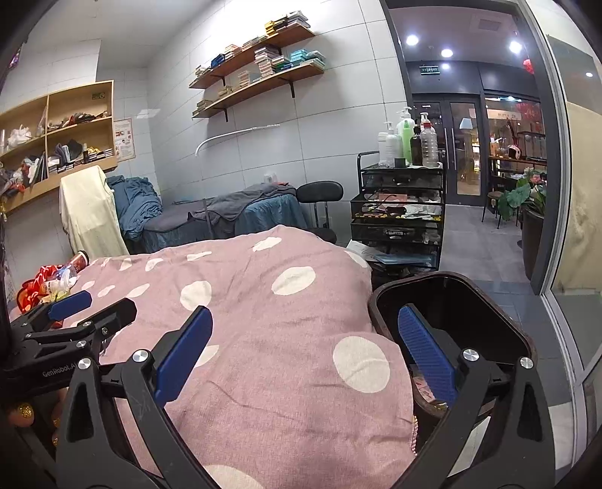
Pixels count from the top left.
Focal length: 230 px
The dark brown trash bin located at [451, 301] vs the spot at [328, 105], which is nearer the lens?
The dark brown trash bin located at [451, 301] is closest.
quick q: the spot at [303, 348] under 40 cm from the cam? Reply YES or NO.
YES
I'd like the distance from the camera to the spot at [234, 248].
It's about 53.9 cm away.
